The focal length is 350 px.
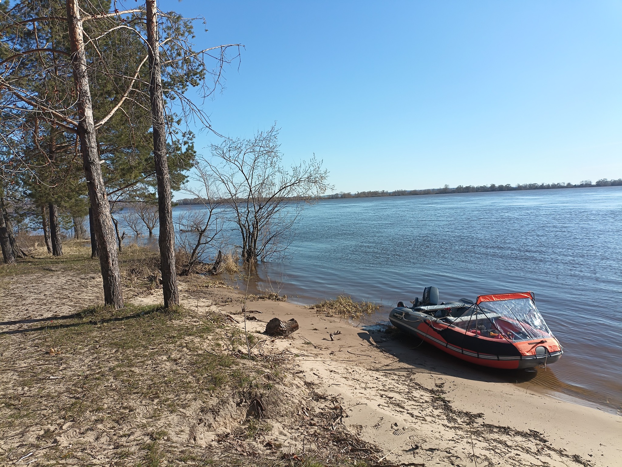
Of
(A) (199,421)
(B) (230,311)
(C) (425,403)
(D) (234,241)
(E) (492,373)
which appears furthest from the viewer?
(D) (234,241)

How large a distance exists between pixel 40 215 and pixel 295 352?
62.3 ft

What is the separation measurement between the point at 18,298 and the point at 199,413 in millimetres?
7039

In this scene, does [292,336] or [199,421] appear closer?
[199,421]

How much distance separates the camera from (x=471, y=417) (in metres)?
5.00

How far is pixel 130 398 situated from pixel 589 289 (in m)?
15.0

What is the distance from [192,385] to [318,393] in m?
1.73

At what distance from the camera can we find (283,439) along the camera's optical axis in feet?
12.1

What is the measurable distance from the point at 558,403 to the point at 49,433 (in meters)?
7.22

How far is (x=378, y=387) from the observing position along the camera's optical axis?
5.62m

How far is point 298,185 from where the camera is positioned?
16438 millimetres

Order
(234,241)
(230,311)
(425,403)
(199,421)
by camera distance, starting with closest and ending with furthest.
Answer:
(199,421) < (425,403) < (230,311) < (234,241)

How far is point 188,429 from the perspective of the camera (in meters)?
3.57

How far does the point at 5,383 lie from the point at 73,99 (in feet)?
17.9

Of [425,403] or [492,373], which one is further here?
[492,373]

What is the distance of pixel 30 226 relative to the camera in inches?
952

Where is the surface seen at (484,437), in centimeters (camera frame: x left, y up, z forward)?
(-223, -262, 445)

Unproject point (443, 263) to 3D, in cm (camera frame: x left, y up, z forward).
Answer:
(-667, -150, 1747)

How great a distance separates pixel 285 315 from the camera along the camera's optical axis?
9.76m

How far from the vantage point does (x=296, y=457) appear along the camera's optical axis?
11.0 feet

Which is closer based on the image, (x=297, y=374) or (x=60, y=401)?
(x=60, y=401)

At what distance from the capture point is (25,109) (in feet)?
15.1

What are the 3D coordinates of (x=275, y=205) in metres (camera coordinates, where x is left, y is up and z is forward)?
(1.72, 1.35, 16.89)
